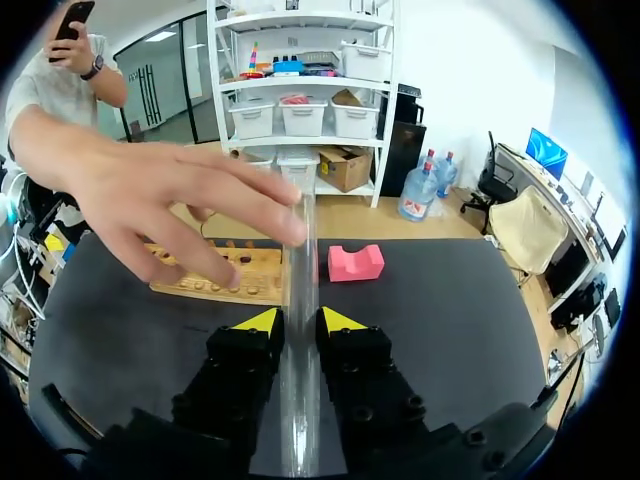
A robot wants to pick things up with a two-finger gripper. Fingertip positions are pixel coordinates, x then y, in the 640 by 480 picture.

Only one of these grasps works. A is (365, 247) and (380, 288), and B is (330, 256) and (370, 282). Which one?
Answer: A

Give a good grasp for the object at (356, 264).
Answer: [[349, 251], [357, 289]]

